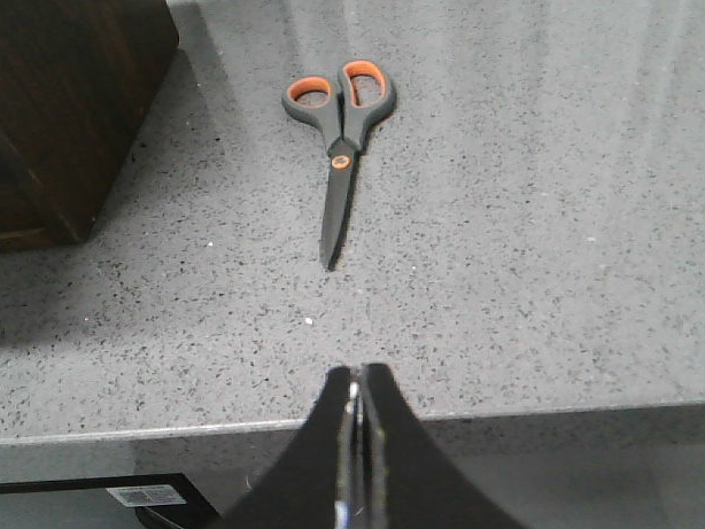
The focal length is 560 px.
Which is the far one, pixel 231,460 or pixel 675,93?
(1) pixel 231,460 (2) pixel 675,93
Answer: (2)
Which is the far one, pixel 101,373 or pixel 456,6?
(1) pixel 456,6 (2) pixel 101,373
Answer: (1)
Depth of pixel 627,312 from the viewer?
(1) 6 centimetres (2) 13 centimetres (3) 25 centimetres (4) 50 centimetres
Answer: (3)
